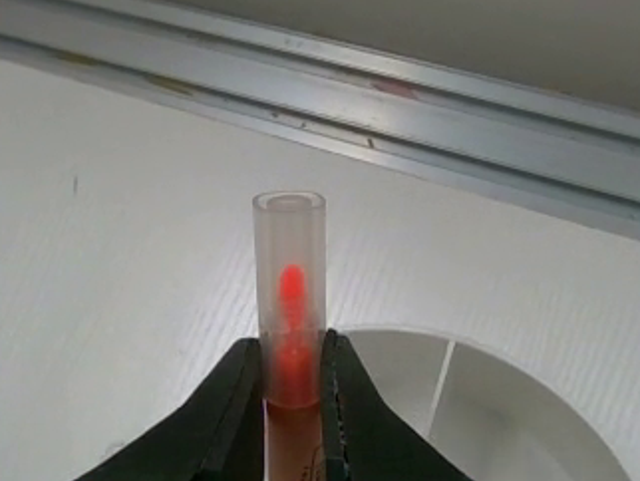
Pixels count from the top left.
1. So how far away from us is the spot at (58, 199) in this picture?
Around 36.1 centimetres.
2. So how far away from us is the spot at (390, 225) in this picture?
Around 33.0 centimetres.
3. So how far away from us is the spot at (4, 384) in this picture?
Around 33.2 centimetres.
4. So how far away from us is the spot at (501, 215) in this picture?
Around 32.4 centimetres.
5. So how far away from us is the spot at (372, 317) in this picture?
Around 31.7 centimetres.
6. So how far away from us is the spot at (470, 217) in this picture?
Around 32.6 centimetres.
